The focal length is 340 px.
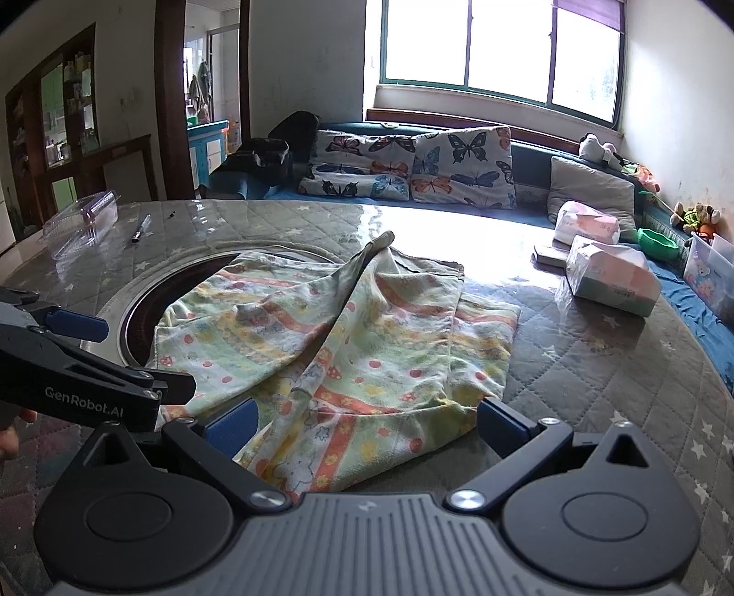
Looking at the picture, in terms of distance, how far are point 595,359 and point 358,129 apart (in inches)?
74.55

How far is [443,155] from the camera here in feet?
5.438

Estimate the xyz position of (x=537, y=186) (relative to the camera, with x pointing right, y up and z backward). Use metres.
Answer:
(0.988, 0.761, -1.699)

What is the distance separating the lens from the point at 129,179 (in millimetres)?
2186

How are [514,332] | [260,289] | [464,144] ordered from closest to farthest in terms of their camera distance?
[514,332] → [260,289] → [464,144]

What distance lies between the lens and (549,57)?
180.3cm

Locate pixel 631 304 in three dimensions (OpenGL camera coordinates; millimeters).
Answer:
(324, 17, -326)

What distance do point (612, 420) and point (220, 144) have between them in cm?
393.6

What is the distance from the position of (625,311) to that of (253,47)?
7.813 feet

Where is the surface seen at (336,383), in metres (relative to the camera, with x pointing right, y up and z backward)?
(-0.021, -0.046, -0.231)

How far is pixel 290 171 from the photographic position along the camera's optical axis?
1.645 meters

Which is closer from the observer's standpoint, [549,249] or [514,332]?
[514,332]

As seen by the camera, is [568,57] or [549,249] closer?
[549,249]

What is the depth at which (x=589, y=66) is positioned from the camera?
5.671ft

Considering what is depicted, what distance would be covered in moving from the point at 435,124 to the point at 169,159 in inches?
79.11

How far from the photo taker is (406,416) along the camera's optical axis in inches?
8.11

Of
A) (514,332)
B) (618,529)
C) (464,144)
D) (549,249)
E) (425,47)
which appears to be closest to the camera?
(618,529)

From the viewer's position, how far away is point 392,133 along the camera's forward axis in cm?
174.3

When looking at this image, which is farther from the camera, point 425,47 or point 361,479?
point 425,47

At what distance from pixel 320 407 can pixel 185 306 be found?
0.653 ft

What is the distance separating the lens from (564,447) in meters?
0.071

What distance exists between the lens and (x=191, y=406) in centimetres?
19.8

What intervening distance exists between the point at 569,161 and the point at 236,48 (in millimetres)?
3948
